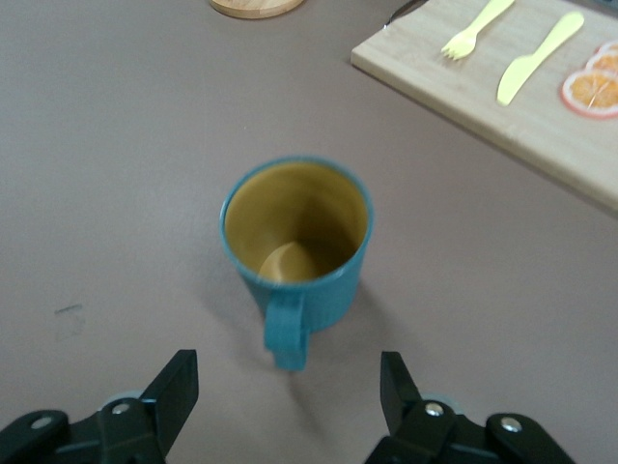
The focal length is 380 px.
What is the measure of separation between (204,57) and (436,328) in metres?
0.383

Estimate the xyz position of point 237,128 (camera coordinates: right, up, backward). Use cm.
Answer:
(-7.4, 10.7, -37.0)

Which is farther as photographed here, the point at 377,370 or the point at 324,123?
the point at 324,123

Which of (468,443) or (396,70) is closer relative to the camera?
(468,443)

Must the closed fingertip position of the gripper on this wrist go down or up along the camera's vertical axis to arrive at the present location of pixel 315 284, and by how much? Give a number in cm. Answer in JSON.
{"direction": "up", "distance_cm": 3.9}

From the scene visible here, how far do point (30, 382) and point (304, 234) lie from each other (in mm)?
215

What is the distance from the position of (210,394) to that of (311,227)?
13.3 cm

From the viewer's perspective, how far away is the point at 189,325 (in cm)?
27.1

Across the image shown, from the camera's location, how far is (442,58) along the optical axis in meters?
0.389

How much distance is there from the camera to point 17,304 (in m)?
0.283

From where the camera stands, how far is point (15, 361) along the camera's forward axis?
26.2 cm

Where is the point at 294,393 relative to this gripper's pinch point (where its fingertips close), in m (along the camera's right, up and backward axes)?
(-0.001, -0.042, -0.082)

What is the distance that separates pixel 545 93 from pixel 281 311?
13.49 inches

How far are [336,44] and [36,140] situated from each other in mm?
335

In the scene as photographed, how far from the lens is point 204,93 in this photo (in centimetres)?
39.8

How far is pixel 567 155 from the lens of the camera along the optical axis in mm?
319

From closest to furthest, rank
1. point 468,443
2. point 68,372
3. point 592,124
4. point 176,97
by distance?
point 468,443 < point 68,372 < point 592,124 < point 176,97

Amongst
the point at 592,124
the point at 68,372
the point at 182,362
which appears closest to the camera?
the point at 182,362

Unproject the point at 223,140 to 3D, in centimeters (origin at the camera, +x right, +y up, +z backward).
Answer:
(-8.6, 9.3, -36.3)

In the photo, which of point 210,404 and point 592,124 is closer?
point 210,404

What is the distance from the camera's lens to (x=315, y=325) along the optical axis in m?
0.247

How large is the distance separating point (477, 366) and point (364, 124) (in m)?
0.237

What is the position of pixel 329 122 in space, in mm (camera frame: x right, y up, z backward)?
(18, 113, -370)

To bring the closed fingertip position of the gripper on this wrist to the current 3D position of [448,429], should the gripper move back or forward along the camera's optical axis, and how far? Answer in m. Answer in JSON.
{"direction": "back", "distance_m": 0.064}

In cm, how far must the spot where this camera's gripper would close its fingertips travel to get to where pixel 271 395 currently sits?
9.3

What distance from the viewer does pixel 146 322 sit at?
27.3 cm

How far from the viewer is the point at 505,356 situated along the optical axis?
25.3 cm
